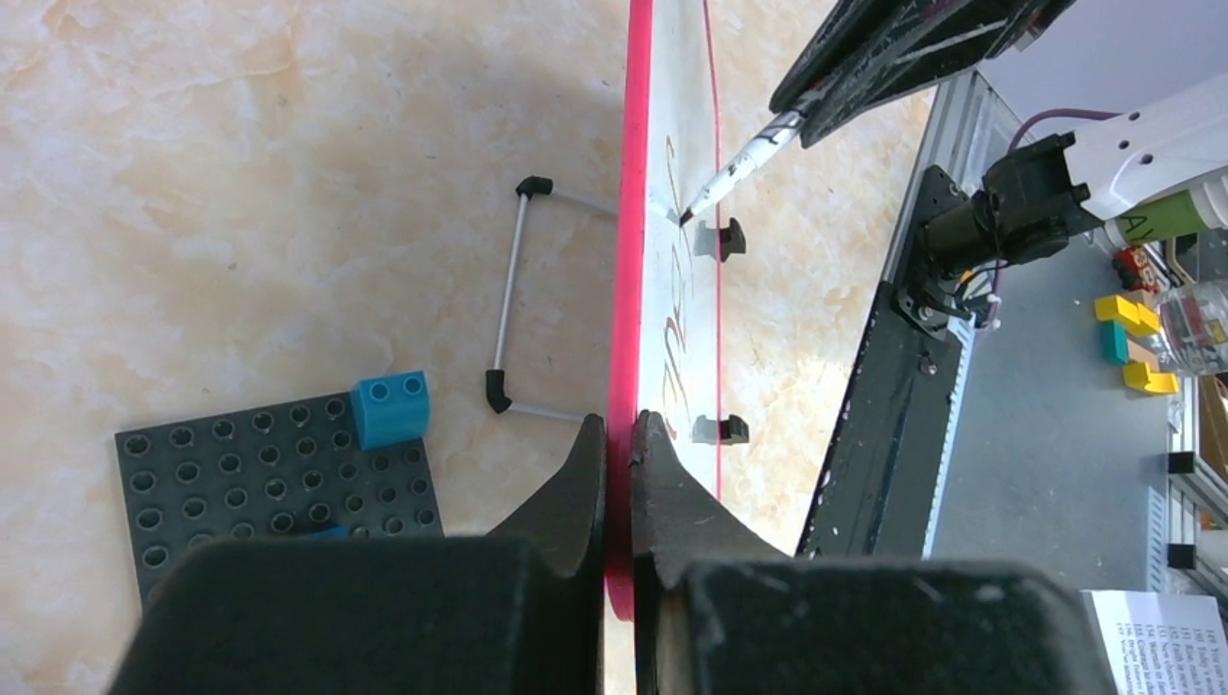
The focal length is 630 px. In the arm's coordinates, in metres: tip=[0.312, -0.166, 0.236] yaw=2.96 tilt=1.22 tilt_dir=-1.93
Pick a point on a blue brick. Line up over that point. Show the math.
Blue brick: at (390, 398)
Going straight down, the gripper lands at: (437, 493)
Error right in the image ≈ -0.035 m
Error up in the image ≈ 0.039 m
Image right, in the arm's axes = (cos(yaw), sin(yaw)) = (cos(2.96), sin(2.96)) = (-0.984, 0.181)
Image up, in the arm's axes = (-sin(yaw), cos(yaw)) = (-0.181, -0.984)
Move = error right × image right + error up × image up = -0.035 × (-0.984, 0.181) + 0.039 × (-0.181, -0.984) = (0.027, -0.045) m
New position = tip + move = (0.312, -0.166) + (0.027, -0.045) = (0.339, -0.211) m
Length of the move = √(0.027² + (-0.045)²) = 0.052 m
Lined up before moving (within 0.02 m)? 0.052 ≥ 0.02, so no
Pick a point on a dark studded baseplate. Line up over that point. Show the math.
Dark studded baseplate: at (262, 471)
Going straight down, the gripper lands at: (437, 493)
Error right in the image ≈ -0.084 m
Error up in the image ≈ 0.005 m
Image right, in the arm's axes = (cos(yaw), sin(yaw)) = (cos(2.96), sin(2.96)) = (-0.984, 0.181)
Image up, in the arm's axes = (-sin(yaw), cos(yaw)) = (-0.181, -0.984)
Move = error right × image right + error up × image up = -0.084 × (-0.984, 0.181) + 0.005 × (-0.181, -0.984) = (0.082, -0.020) m
New position = tip + move = (0.312, -0.166) + (0.082, -0.020) = (0.394, -0.186) m
Length of the move = √(0.082² + (-0.020)²) = 0.084 m
Lined up before moving (within 0.02 m)? 0.084 ≥ 0.02, so no
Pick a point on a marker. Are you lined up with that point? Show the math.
Marker: at (778, 133)
Going straight down, the gripper lands at: (437, 493)
Error right in the image ≈ 0.070 m
Error up in the image ≈ 0.117 m
Image right, in the arm's axes = (cos(yaw), sin(yaw)) = (cos(2.96), sin(2.96)) = (-0.984, 0.181)
Image up, in the arm's axes = (-sin(yaw), cos(yaw)) = (-0.181, -0.984)
Move = error right × image right + error up × image up = 0.070 × (-0.984, 0.181) + 0.117 × (-0.181, -0.984) = (-0.090, -0.102) m
New position = tip + move = (0.312, -0.166) + (-0.090, -0.102) = (0.222, -0.268) m
Length of the move = √((-0.090)² + (-0.102)²) = 0.136 m
Lined up (within 0.02 m)? 0.136 ≥ 0.02, so no
